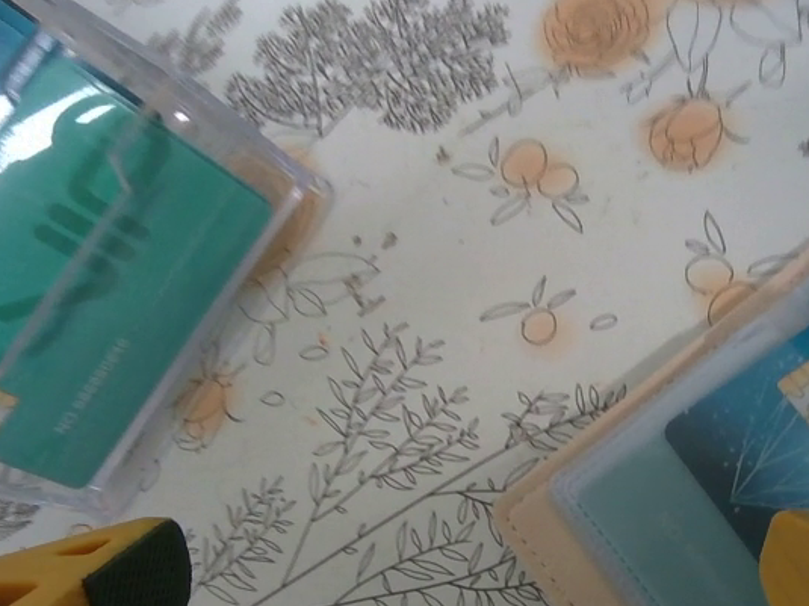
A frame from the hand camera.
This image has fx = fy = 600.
Is the floral cloth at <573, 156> right of the gripper or left of it?
Hmm, right.
depth from camera for the card stand at <176, 153>
Roughly is fine.
I'd estimate 14 centimeters.
sideways offset the card stand at <176, 153> vs gripper
Roughly is fine.
From here, 7 centimeters to the left.
Up or down in my own frame, to aim at the floral cloth?
Shift up.
In the hand cam, gripper up or down to aim squarely at the card stand at <176, 153>?
Go up.
Would a 10 centimeters advance of the TCP along its approach vector fall short of the floral cloth?
No
